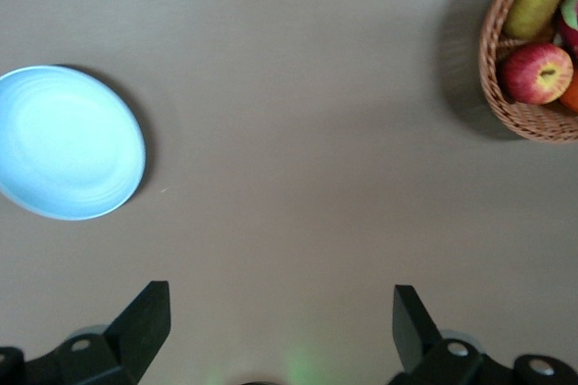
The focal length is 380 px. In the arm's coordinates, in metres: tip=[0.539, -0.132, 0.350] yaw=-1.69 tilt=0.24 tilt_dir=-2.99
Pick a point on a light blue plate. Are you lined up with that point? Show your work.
Light blue plate: pixel (69, 151)
Going straight down, the gripper lands at: (278, 125)
Offset right in the image: about -0.271 m
Offset up in the image: about -0.023 m
Image right, in the arm's axes = (cos(yaw), sin(yaw)) = (cos(-1.69), sin(-1.69)) = (-0.119, -0.993)
Image up, in the arm's axes = (-sin(yaw), cos(yaw)) = (0.993, -0.119)
Move = offset right * image right + offset up * image up = -0.271 * (-0.119, -0.993) + (-0.023) * (0.993, -0.119) = (0.009, 0.272) m
Target = tip + move = (0.539, -0.132) + (0.009, 0.272) = (0.548, 0.140) m
Length of the move = sqrt(0.009^2 + 0.272^2) = 0.272 m
Lined up (within 0.02 m)? 0.272 >= 0.02, so no
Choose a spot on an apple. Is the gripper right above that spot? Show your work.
Apple: pixel (536, 72)
Going straight down, the gripper lands at: (278, 125)
Offset right in the image: about 0.290 m
Offset up in the image: about 0.068 m
Image right, in the arm's axes = (cos(yaw), sin(yaw)) = (cos(-1.69), sin(-1.69)) = (-0.119, -0.993)
Image up, in the arm's axes = (-sin(yaw), cos(yaw)) = (0.993, -0.119)
Move = offset right * image right + offset up * image up = 0.290 * (-0.119, -0.993) + 0.068 * (0.993, -0.119) = (0.033, -0.296) m
Target = tip + move = (0.539, -0.132) + (0.033, -0.296) = (0.572, -0.428) m
Length of the move = sqrt(0.033^2 + (-0.296)^2) = 0.298 m
Lined up (within 0.02 m)? 0.298 >= 0.02, so no
